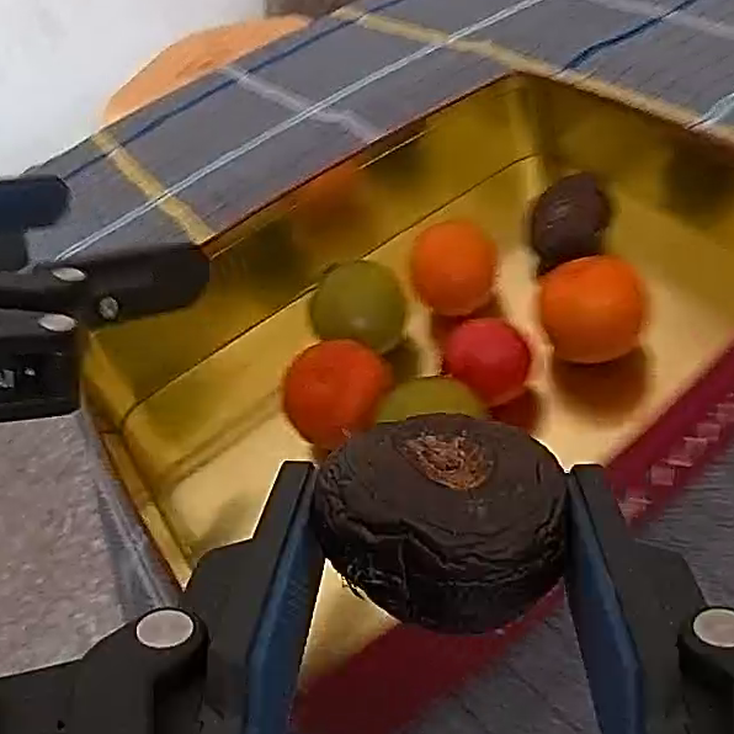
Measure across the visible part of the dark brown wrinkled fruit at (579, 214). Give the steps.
Real size ≈ 3.4 cm
Opposite edges: (528, 235), (610, 203)
Size in the image = sqrt((610 - 528)^2 + (235 - 203)^2) = 88 px
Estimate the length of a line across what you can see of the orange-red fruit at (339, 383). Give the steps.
Real size ≈ 3.6 cm
Opposite edges: (295, 428), (373, 351)
Size in the image = sqrt((373 - 295)^2 + (428 - 351)^2) = 110 px
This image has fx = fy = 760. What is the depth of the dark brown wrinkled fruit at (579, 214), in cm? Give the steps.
Distance from the camera = focal length * real size / size in the image = 760 * 3.4 / 88 = 29.4 cm
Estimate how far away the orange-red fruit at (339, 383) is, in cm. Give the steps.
Distance from the camera = focal length * real size / size in the image = 760 * 3.6 / 110 = 24.9 cm
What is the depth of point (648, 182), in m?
0.312
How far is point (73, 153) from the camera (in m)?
0.505
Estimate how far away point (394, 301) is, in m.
0.275
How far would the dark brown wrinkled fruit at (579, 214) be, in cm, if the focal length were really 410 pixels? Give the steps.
Distance from the camera = focal length * real size / size in the image = 410 * 3.4 / 88 = 15.8 cm
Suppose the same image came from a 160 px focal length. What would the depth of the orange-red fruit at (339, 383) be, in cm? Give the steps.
Distance from the camera = focal length * real size / size in the image = 160 * 3.6 / 110 = 5.2 cm
